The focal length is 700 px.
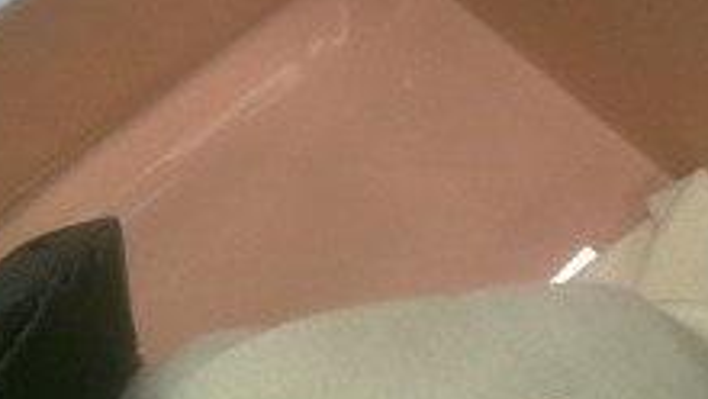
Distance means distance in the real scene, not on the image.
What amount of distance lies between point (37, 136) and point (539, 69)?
0.148 meters

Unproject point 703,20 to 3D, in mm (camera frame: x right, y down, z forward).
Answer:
(68, -35, 134)

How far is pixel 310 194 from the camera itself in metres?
0.200

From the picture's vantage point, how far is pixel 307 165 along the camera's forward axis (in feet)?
0.668

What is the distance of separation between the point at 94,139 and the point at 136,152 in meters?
0.015

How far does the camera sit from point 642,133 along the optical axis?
17.5 cm

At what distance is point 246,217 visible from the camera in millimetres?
201

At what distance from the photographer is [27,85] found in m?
0.198

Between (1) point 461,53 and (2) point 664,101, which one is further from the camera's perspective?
(1) point 461,53

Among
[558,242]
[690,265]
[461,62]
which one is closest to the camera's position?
[690,265]

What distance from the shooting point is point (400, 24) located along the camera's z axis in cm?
21.6

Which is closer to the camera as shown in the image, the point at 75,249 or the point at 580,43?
the point at 75,249

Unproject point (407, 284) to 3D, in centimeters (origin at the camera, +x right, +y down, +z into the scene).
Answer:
(1.4, 2.2, 18.3)

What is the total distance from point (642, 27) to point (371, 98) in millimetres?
82

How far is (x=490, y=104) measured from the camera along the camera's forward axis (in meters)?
0.198

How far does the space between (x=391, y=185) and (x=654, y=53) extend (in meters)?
0.076

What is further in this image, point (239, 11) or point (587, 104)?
point (239, 11)

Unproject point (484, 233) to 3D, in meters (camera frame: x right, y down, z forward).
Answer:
(0.035, 0.009, 0.184)

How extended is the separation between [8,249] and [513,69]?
6.24 inches

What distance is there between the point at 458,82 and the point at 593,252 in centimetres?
6.3

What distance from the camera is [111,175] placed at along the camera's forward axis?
21.5 cm

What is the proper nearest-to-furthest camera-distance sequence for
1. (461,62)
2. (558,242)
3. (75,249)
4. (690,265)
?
(75,249) → (690,265) → (558,242) → (461,62)

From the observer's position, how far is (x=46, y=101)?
0.670 ft
